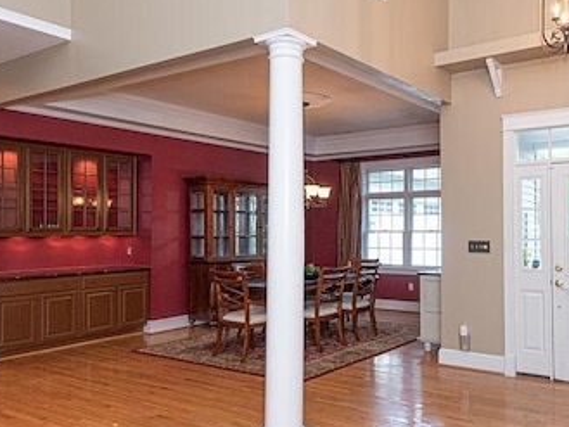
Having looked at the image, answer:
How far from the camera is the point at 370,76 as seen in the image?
4701 millimetres

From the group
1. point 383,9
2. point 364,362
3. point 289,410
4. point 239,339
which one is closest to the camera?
point 289,410

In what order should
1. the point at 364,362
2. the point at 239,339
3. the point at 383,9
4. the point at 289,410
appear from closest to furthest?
the point at 289,410 < the point at 383,9 < the point at 364,362 < the point at 239,339

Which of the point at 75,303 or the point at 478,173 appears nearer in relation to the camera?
the point at 478,173

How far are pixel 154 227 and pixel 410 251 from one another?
4.20m

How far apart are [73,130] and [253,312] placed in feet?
10.2

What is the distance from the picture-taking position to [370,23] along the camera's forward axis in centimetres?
433

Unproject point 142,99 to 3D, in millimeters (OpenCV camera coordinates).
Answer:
(-1680, -1383, 7149)

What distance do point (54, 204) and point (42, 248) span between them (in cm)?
53

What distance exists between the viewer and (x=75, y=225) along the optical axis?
722 cm

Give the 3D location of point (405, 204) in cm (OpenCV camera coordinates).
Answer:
(209, -15, 944)

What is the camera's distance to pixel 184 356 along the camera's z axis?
612 cm

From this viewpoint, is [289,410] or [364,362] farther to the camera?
[364,362]

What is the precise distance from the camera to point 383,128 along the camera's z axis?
8560 millimetres

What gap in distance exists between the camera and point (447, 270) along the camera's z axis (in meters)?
5.42

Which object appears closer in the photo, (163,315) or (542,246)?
(542,246)

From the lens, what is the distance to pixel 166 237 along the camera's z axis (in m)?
7.95

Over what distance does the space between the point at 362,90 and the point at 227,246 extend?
3.28 meters

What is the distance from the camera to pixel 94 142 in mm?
7240

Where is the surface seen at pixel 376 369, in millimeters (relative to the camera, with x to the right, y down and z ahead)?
(903, 1517, 5374)

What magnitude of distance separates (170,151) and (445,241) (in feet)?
13.9

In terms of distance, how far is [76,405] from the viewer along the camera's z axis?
15.3 ft

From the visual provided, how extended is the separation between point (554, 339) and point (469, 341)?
81cm
